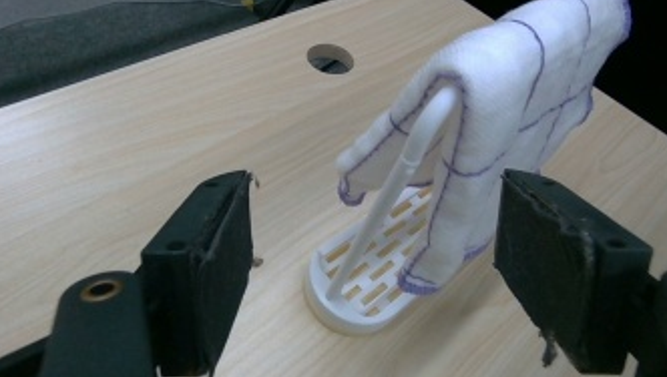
How far away does the cloth at (521, 79) sit from the point where this was shot (mm)?
142 millimetres.
In this image, which is closer: the surface at (55, 299) or the surface at (238, 157)?
The surface at (55, 299).
The surface at (187, 139) is how far from the cloth at (521, 79) (mm)?
272 millimetres.
Give the depth of the surface at (85, 3) relative to the camera. (in mm)
1367 millimetres.
Which object has the greater depth, the surface at (73, 57) or the surface at (591, 137)?
The surface at (73, 57).
Give the depth of the surface at (455, 355) relative to the camera. (in mm)
284 millimetres.
Taking 500 millimetres as the threshold, is the surface at (187, 139) beyond it from the camera?
No.
